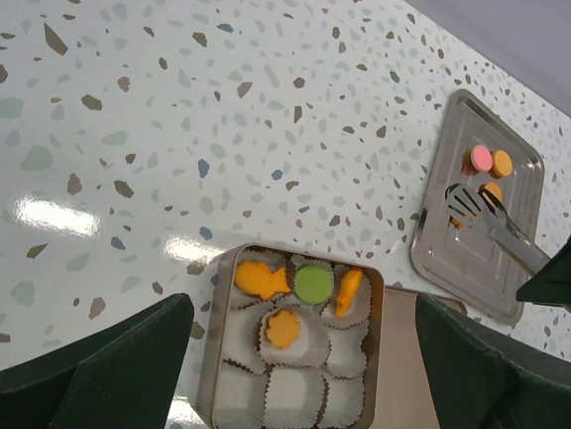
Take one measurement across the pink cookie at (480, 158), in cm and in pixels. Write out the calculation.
Physical span ≈ 4.5 cm
Endpoints: (480, 145), (480, 171)
Apparent span = 171 - 145 = 26 px
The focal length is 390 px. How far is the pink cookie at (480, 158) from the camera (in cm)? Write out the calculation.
Distance from the camera = focal length · physical span / apparent span = 390 · 4.5 / 26 = 67.5 cm
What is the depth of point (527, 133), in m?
0.756
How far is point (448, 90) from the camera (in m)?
0.656
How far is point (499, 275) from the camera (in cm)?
64.5
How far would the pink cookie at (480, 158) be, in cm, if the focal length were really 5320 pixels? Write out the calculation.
Distance from the camera = focal length · physical span / apparent span = 5320 · 4.5 / 26 = 920.8 cm
